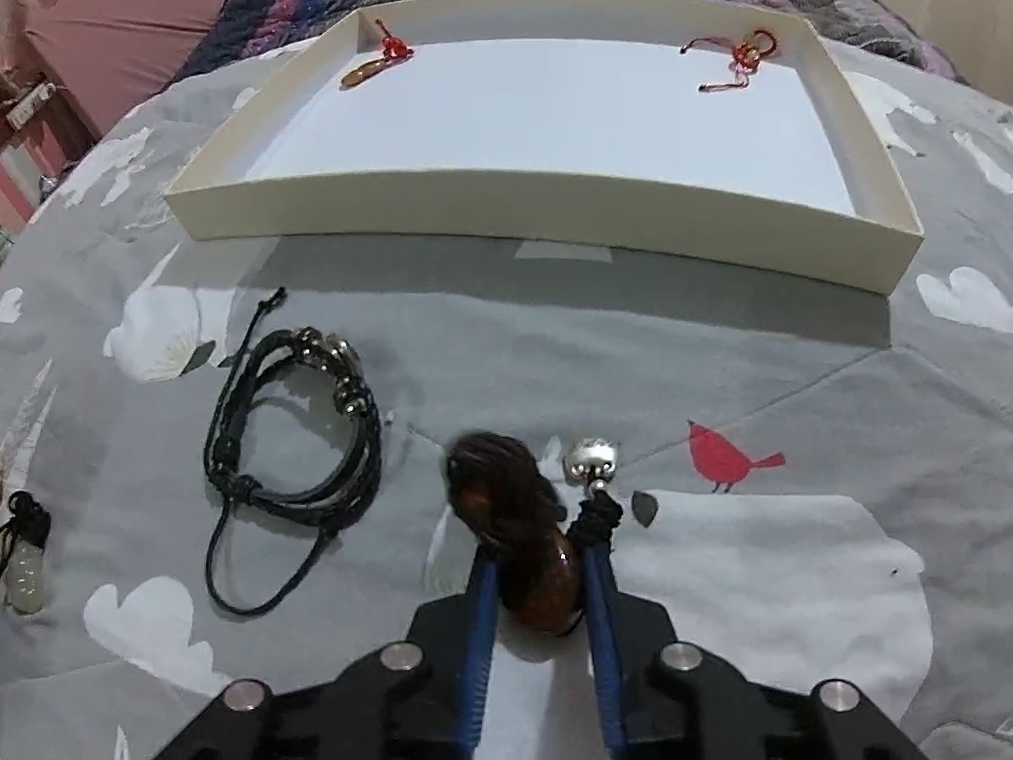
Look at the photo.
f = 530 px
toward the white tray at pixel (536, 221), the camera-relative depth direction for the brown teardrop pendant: farther
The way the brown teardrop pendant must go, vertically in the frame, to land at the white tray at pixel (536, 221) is up.
